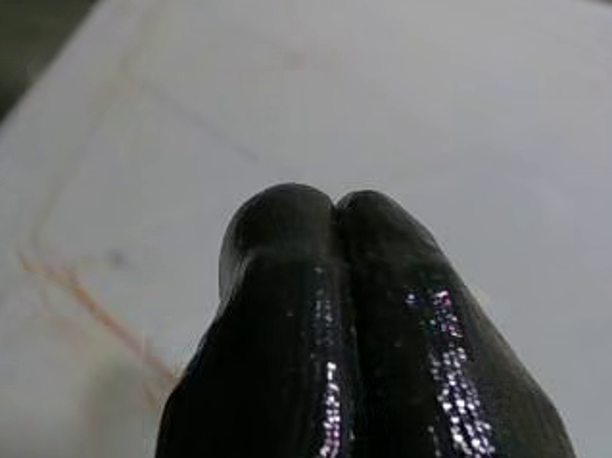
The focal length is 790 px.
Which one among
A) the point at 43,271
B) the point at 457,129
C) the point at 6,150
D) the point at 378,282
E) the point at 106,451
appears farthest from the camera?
the point at 457,129

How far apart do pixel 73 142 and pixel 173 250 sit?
0.074m

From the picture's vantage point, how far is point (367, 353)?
69mm

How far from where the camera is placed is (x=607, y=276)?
1.033 ft

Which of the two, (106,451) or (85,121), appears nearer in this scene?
(106,451)

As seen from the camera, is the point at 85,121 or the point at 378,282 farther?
the point at 85,121

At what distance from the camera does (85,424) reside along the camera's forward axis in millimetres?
192

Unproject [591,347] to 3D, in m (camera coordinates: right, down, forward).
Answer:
(0.097, 0.040, 0.273)

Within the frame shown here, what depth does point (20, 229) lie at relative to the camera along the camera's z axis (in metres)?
0.246

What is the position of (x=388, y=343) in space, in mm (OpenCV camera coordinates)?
(7, 10, 68)

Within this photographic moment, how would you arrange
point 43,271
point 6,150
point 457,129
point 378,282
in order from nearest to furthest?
point 378,282 < point 43,271 < point 6,150 < point 457,129

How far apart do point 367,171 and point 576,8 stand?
0.477 metres

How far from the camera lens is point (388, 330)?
69 mm

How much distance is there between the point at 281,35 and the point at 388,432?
421 millimetres

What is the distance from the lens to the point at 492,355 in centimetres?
7.0

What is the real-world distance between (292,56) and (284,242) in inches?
14.59

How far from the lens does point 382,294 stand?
0.238ft

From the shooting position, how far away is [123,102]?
1.107ft

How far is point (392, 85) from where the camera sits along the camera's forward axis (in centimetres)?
43.5

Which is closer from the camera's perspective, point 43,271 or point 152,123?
point 43,271

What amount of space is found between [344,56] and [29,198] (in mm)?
245

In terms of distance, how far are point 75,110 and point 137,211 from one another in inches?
3.04

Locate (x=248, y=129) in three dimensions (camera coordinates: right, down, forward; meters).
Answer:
(-0.026, -0.045, 0.345)
